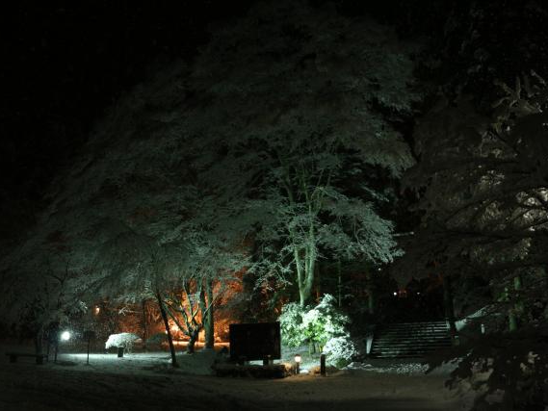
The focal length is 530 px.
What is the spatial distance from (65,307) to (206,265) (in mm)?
5174

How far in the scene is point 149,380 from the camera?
13.4 meters

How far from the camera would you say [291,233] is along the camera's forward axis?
20.0 m

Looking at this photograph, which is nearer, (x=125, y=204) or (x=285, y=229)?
(x=125, y=204)

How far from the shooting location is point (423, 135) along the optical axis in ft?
20.8

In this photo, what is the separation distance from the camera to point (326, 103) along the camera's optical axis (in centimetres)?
1672

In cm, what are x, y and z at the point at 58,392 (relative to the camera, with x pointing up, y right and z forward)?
(-336, -388, 956)

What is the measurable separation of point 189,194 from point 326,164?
5236mm

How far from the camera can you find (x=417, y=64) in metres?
17.4

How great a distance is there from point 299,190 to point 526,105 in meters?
13.8

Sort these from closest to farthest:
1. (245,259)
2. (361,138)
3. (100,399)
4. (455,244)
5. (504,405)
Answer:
(504,405)
(455,244)
(100,399)
(361,138)
(245,259)

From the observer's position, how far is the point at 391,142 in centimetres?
1786

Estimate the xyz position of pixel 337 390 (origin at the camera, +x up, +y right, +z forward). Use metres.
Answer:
(-4.75, 1.63, 13.66)

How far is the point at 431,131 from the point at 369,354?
650 inches

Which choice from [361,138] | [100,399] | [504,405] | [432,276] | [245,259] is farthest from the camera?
[432,276]

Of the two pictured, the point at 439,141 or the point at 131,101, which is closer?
the point at 439,141

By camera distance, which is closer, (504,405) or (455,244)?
(504,405)

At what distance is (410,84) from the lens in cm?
1805

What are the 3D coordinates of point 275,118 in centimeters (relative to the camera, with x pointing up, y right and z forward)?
(282, 6, 1730)

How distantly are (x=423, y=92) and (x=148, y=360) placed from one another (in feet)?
47.2

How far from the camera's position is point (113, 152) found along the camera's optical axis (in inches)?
704

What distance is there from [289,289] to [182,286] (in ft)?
15.4

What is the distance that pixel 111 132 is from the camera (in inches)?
739
